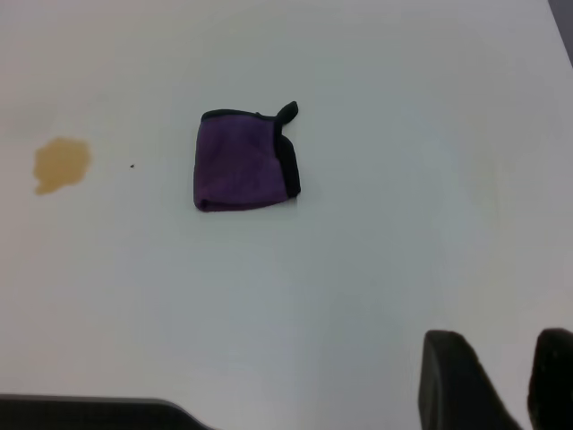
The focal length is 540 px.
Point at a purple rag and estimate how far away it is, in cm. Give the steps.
Location: (245, 160)
Endpoints: (196, 158), (295, 155)
Size in the image = sqrt((295 - 196)**2 + (158 - 155)**2) = 99 px
Physical size ~ 10.7 cm
Depth = focal length * physical size / size in the image = 540 * 10.7 / 99 = 58.4 cm
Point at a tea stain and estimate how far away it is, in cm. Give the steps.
Location: (64, 160)
Endpoints: (34, 170), (90, 155)
Size in the image = sqrt((90 - 34)**2 + (170 - 155)**2) = 58 px
Physical size ~ 6.0 cm
Depth = focal length * physical size / size in the image = 540 * 6.0 / 58 = 55.9 cm
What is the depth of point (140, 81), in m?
0.66
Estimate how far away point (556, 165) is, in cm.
60.0
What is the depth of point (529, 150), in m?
0.61
